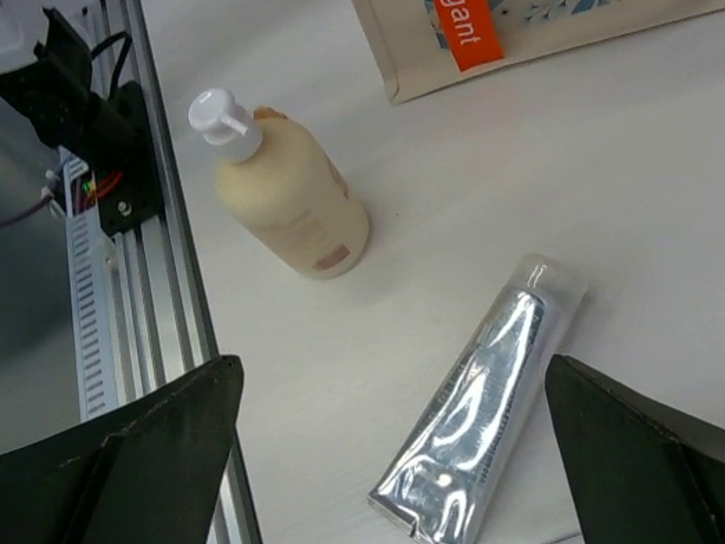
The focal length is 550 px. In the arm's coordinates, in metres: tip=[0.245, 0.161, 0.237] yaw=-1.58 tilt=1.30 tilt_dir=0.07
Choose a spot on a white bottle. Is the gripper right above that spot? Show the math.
White bottle: at (279, 185)
Spot straight below the gripper: (494, 463)
Offset right in the picture ≈ -0.108 m
Offset up in the picture ≈ 0.162 m
Picture right, in the arm's axes = (cos(yaw), sin(yaw)) = (cos(-1.58), sin(-1.58)) = (-0.009, -1.000)
Picture up, in the arm's axes = (-sin(yaw), cos(yaw)) = (1.000, -0.009)
Move = offset right × picture right + offset up × picture up = -0.108 × (-0.009, -1.000) + 0.162 × (1.000, -0.009) = (0.163, 0.107) m
New position = tip + move = (0.245, 0.161) + (0.163, 0.107) = (0.408, 0.268) m
Distance to move = √(0.163² + 0.107²) = 0.195 m
Lined up (within 0.02 m)? 0.195 ≥ 0.02, so no
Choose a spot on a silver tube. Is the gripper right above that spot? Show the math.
Silver tube: at (437, 486)
Spot straight below the gripper: (494, 463)
Offset right in the picture ≈ -0.037 m
Offset up in the picture ≈ -0.011 m
Picture right, in the arm's axes = (cos(yaw), sin(yaw)) = (cos(-1.58), sin(-1.58)) = (-0.009, -1.000)
Picture up, in the arm's axes = (-sin(yaw), cos(yaw)) = (1.000, -0.009)
Move = offset right × picture right + offset up × picture up = -0.037 × (-0.009, -1.000) + (-0.011) × (1.000, -0.009) = (-0.011, 0.037) m
New position = tip + move = (0.245, 0.161) + (-0.011, 0.037) = (0.234, 0.198) m
Distance to move = √((-0.011)² + 0.037²) = 0.039 m
Lined up (within 0.02 m)? 0.039 ≥ 0.02, so no
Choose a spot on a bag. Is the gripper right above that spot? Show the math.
Bag: at (442, 21)
Spot straight below the gripper: (494, 463)
Offset right in the picture ≈ -0.005 m
Offset up in the picture ≈ 0.319 m
Picture right, in the arm's axes = (cos(yaw), sin(yaw)) = (cos(-1.58), sin(-1.58)) = (-0.009, -1.000)
Picture up, in the arm's axes = (-sin(yaw), cos(yaw)) = (1.000, -0.009)
Move = offset right × picture right + offset up × picture up = -0.005 × (-0.009, -1.000) + 0.319 × (1.000, -0.009) = (0.319, 0.002) m
New position = tip + move = (0.245, 0.161) + (0.319, 0.002) = (0.564, 0.163) m
Distance to move = √(0.319² + 0.002²) = 0.319 m
Lined up (within 0.02 m)? 0.319 ≥ 0.02, so no
